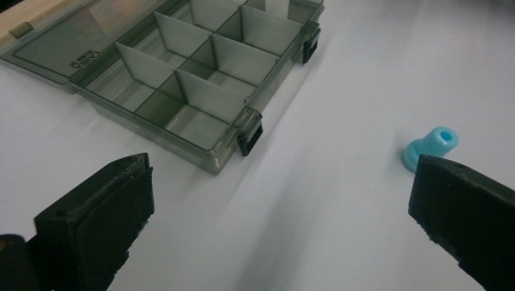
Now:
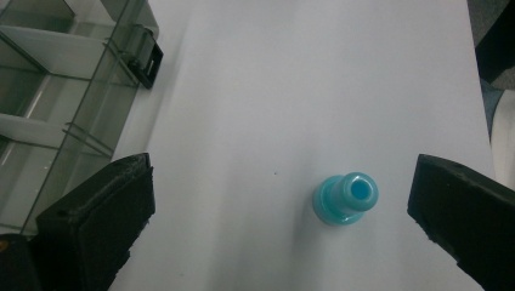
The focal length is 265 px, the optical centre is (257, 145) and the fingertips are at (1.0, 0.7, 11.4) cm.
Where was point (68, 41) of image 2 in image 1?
[278, 22]
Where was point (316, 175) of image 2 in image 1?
[410, 136]
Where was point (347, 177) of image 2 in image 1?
[435, 129]
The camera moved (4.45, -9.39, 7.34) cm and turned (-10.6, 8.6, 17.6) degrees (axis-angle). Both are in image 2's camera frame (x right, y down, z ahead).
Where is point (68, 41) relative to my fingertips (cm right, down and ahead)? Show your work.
Match in image 1: (278, 22)
Lens distortion: small
Corrected for the turn = (278, 22) rotated by (10.6, -8.6, -17.6) degrees = (188, -39)
Shift in x = 188 - 68 = 120 px
Pixels from centre = 188 - 257 = -69 px
Depth = (focal length * move right - pixels from centre * move ahead) / shift = (265 * 4.45 - (-69) * 7.34) / 120 = (1179.25 - (-506.46)) / 120 = 1685.71 / 120 = 14.0 cm
Right of the camera ~ -10.1 cm
Down from the camera ~ -5.6 cm
Offset = (right, down, depth) - fingertips = (-10.1, -5.6, 14.0) - (1.0, 0.7, 11.4) = (-11.1, -6.3, 2.6) cm
Would closing now pinch that exact spot? no
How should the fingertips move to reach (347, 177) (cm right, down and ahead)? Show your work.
Match in image 1: (435, 129)
Lens distortion: small
Corrected for the turn = (435, 129) rotated by (10.6, -8.6, -17.6) degrees = (370, 37)
Shift in y = 37 - 177 = -140 px
Pixels from centre = 37 - 145 = -108 px
Depth = (focal length * move down - pixels from centre * move ahead) / shift = (265 * (-9.39) - (-108) * 7.34) / (-140) = (-2488.35 - (-792.72)) / (-140) = -1695.63 / (-140) = 12.1 cm
Right of the camera = (x - centre x) * depth / focal length = (347 - 257) * 12.1 / 265 = 4.1 cm
Down from the camera = (y - centre y) * depth / focal length = (177 - 145) * 12.1 / 265 = 1.5 cm
Offset = (right, down, depth) - fingertips = (4.1, 1.5, 12.1) - (1.0, 0.7, 11.4) = (3.1, 0.8, 0.7) cm
Would closing now pinch that exact spot? maybe
